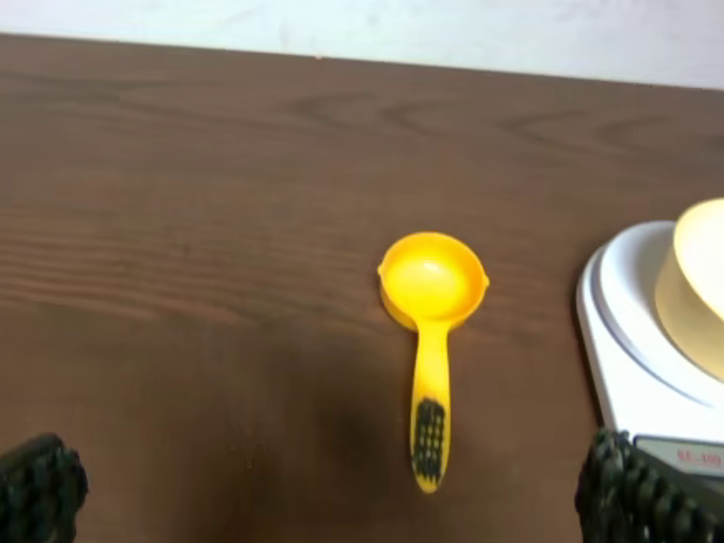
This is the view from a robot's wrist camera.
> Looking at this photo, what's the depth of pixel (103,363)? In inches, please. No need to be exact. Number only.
12
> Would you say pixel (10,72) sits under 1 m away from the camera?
Yes
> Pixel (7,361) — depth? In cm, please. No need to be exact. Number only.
30
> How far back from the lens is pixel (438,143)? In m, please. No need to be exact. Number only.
0.48
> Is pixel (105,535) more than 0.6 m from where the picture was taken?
No
